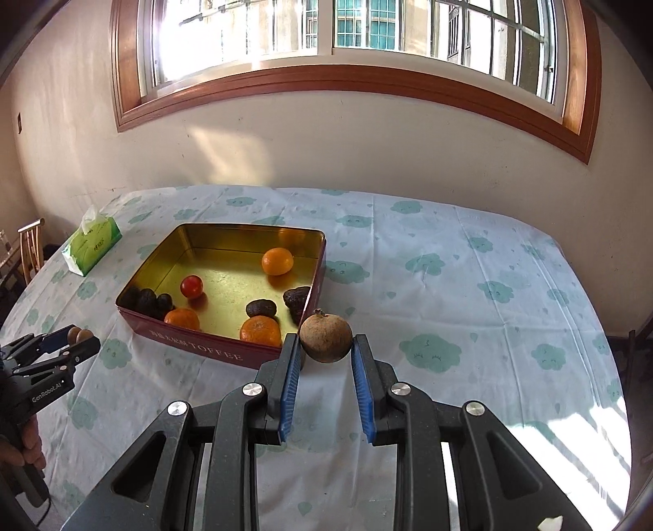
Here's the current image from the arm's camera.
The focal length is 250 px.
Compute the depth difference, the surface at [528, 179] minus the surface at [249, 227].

12.9 centimeters

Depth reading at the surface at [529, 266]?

35.2 centimeters

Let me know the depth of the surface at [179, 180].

70.3 centimeters

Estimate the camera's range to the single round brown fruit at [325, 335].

11.0 centimeters

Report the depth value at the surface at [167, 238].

31.6 centimeters

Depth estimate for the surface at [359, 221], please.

43.0 centimeters

